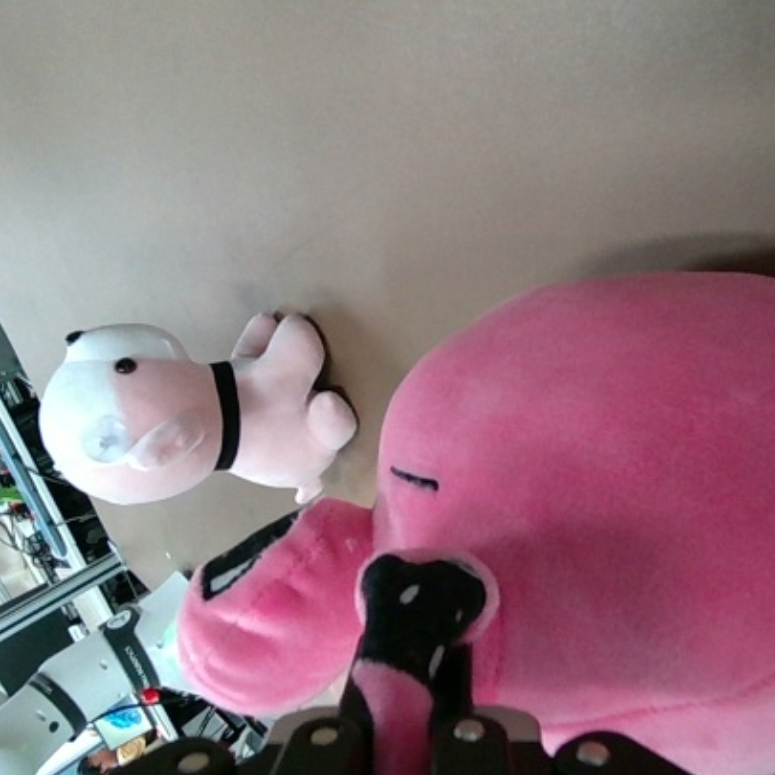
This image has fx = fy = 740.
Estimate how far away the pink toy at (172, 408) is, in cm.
44.7
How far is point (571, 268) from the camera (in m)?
0.31
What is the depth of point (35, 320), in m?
1.25
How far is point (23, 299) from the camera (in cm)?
124.2
